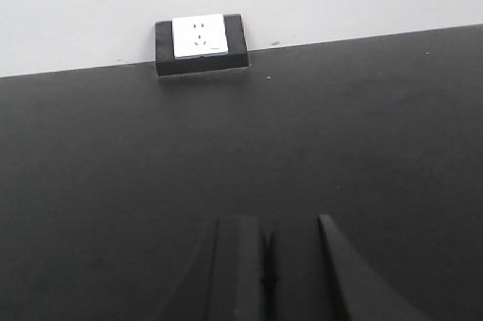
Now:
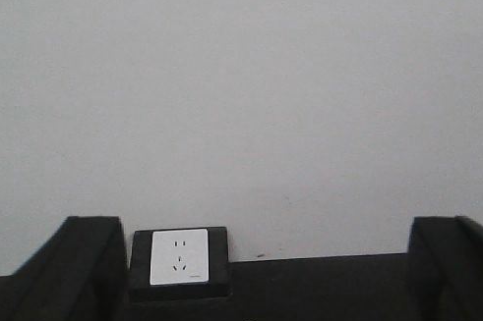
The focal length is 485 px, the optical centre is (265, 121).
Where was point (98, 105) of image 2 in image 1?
out of view
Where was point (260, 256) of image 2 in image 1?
[275, 44]
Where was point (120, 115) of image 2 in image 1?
out of view
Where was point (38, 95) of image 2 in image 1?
out of view
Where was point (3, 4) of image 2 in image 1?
out of view
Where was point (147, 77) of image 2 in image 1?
out of view
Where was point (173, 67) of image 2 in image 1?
out of view
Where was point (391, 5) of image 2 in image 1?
out of view
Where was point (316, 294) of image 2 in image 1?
[327, 49]
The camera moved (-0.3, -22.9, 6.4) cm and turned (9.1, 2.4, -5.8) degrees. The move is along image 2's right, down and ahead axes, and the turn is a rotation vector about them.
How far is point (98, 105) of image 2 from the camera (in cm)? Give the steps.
In image 1: out of view, so can't triangulate
Estimated depth ≈ 71.5 cm
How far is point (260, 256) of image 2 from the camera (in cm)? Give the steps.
In image 1: (275, 44)
Lens distortion: small
Corrected for the turn = (275, 44) rotated by (-9.1, -2.4, 5.8) degrees = (258, 122)
Disparity in y = 122 − 256 = -134 px
Pixels from centre = 122 − 121 = 1 px
Depth = (focal length × move down − pixels from centre × move ahead) / disparity = (485 × (-22.9) − 1 × 6.4) / (-134) = (-11106.5 − 6.4) / (-134) = -11112.9 / (-134) = 82.9 cm
